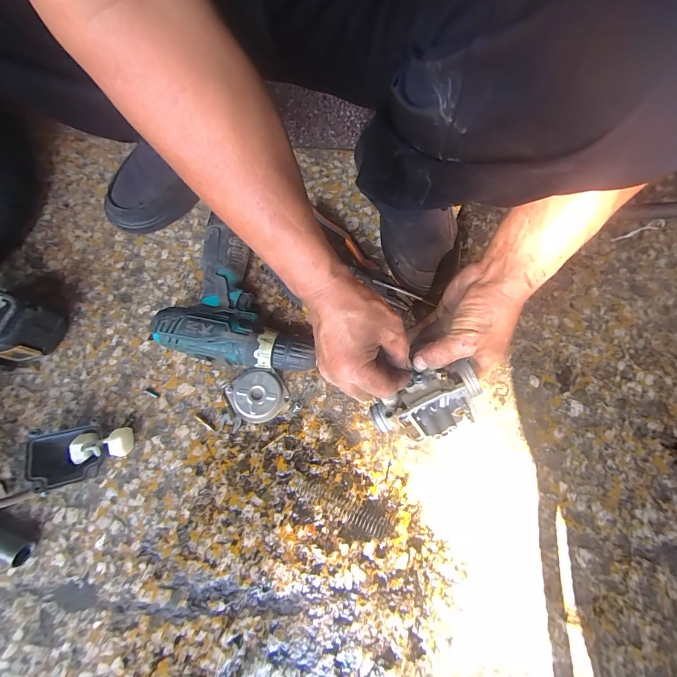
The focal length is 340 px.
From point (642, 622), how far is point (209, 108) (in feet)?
1.915

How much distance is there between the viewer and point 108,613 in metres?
0.342

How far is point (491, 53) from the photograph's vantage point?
12.5cm

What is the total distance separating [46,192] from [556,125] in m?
0.603

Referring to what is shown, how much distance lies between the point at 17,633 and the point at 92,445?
186 mm

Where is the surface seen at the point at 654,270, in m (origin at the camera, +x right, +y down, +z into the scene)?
(0.430, -0.093, 0.458)

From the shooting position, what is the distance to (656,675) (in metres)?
0.330

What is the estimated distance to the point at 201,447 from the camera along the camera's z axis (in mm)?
386

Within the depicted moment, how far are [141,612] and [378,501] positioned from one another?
0.835 feet

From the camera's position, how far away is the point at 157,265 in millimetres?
446

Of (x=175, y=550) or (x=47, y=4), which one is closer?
(x=47, y=4)

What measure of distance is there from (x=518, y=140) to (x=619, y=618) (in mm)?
461

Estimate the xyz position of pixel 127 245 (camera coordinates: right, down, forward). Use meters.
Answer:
(-0.279, -0.123, 0.454)

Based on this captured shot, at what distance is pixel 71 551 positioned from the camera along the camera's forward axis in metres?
0.355

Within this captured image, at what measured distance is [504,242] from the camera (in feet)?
0.952

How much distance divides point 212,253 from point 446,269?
0.281 meters

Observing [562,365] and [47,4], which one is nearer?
[47,4]

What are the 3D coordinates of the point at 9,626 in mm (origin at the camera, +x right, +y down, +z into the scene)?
(-314, 274, 337)

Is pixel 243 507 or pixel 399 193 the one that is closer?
pixel 399 193

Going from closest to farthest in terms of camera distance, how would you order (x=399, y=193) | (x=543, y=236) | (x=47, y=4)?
(x=47, y=4), (x=543, y=236), (x=399, y=193)

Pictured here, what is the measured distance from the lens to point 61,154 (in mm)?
488

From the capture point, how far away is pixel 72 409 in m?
0.395

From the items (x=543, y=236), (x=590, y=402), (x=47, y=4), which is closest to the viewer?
(x=47, y=4)
